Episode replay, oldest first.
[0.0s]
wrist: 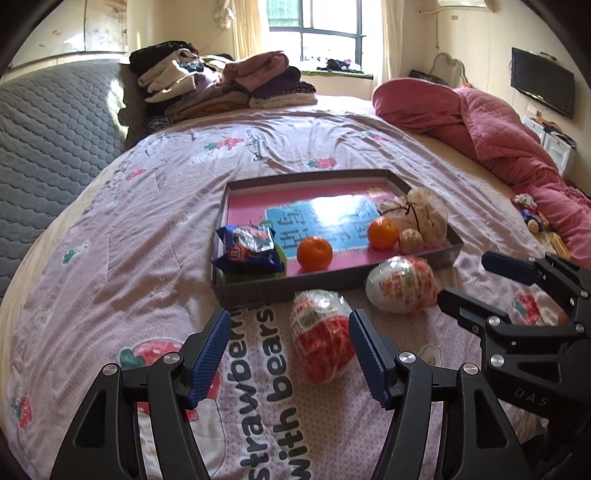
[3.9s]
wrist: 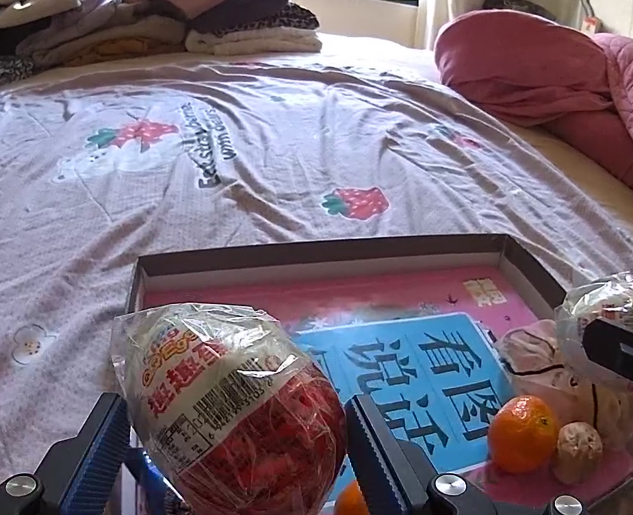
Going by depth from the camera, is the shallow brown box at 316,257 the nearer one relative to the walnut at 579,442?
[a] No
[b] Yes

a

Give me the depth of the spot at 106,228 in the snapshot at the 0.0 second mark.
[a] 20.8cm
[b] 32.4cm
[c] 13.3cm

b

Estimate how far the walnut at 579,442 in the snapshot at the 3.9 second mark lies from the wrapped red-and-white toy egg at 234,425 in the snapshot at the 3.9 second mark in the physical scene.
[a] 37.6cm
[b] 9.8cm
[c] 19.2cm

c

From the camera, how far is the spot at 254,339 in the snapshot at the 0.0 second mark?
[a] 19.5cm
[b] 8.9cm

a

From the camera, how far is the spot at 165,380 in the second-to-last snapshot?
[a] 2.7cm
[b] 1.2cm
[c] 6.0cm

c

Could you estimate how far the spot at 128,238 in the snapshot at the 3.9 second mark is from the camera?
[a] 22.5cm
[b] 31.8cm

b

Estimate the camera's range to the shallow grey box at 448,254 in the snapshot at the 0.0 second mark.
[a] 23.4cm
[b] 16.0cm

a

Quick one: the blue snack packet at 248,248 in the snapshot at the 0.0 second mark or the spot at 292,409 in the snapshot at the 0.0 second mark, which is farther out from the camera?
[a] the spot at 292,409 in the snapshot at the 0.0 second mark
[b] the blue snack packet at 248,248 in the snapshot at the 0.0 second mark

b

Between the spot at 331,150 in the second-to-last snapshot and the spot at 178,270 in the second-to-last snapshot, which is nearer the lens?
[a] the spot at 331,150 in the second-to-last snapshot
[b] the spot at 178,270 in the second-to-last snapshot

b

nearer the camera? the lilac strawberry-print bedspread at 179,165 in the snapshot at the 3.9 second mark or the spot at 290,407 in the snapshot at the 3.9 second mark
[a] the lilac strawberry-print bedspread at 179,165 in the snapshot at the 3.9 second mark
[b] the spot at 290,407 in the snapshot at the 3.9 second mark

b

